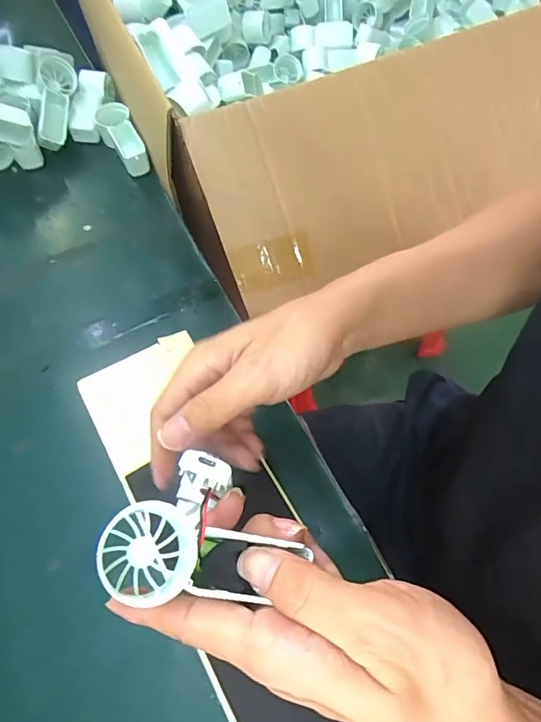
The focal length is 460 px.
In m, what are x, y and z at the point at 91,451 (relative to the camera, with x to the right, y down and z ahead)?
(-0.149, 0.076, 0.386)

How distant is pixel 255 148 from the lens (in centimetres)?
42.3

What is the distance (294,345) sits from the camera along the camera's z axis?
0.26m

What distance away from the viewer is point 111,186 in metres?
0.53

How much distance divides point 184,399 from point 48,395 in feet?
0.63

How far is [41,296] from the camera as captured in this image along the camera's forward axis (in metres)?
0.46

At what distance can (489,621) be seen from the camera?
34.0 centimetres

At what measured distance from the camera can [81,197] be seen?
0.52 m

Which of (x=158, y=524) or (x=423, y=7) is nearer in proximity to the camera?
(x=158, y=524)

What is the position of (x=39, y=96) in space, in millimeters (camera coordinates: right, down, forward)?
(-278, -318, 558)

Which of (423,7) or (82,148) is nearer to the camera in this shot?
(82,148)

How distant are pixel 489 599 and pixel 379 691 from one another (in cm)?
22.0

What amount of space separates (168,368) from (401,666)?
302 millimetres

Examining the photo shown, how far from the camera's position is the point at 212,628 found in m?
0.18

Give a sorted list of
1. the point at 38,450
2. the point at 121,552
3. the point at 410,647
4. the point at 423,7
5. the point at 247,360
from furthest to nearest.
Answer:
the point at 423,7 → the point at 38,450 → the point at 247,360 → the point at 121,552 → the point at 410,647

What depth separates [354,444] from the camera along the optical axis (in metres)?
0.52

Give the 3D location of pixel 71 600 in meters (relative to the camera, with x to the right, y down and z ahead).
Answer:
(-0.146, 0.176, 0.339)

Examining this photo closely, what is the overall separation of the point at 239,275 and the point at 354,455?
0.23m

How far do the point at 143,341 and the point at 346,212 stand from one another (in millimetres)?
236

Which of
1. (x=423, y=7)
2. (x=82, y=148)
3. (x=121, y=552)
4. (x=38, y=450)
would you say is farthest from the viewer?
(x=423, y=7)

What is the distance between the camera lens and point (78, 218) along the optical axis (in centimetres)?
50.7

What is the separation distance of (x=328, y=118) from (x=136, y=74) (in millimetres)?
209

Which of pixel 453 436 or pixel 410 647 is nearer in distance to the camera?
pixel 410 647
